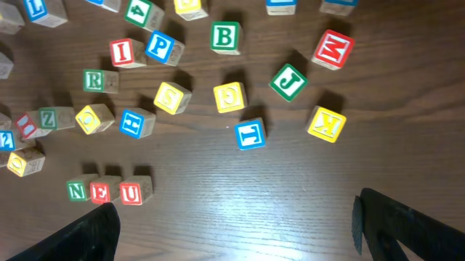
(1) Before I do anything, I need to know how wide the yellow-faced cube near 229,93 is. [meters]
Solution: 0.033 meters
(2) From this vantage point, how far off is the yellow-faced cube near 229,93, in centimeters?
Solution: 26.3 centimeters
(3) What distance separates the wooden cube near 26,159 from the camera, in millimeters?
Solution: 348 millimeters
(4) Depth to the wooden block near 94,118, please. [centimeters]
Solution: 30.7 centimeters
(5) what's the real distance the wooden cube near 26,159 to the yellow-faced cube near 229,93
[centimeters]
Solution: 32.6 centimeters
